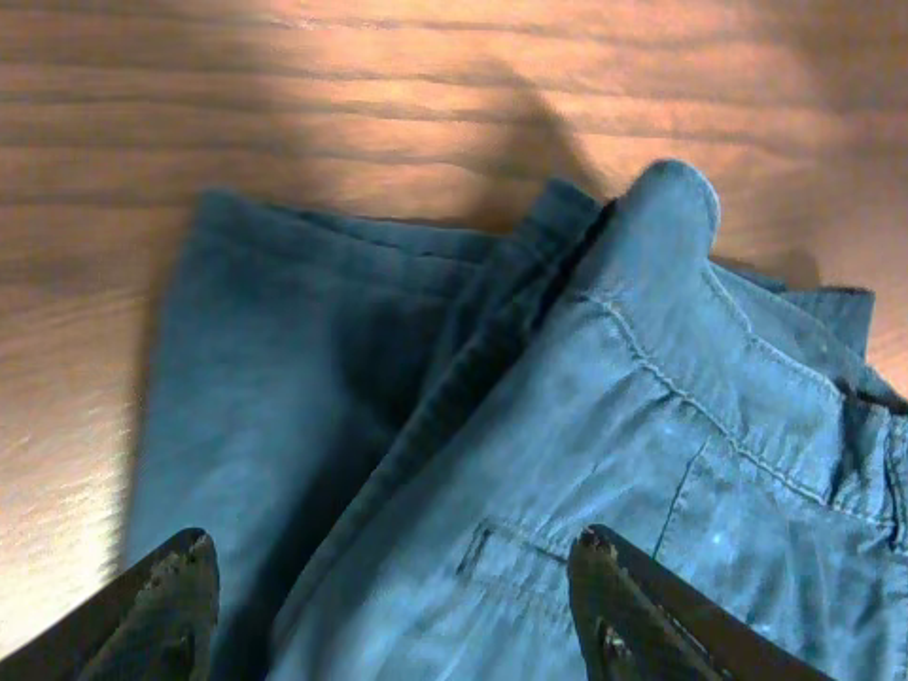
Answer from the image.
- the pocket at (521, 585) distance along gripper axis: 6.7cm
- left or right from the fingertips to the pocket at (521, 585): right
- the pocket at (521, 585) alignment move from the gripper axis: 4.0cm right; 8.0cm down
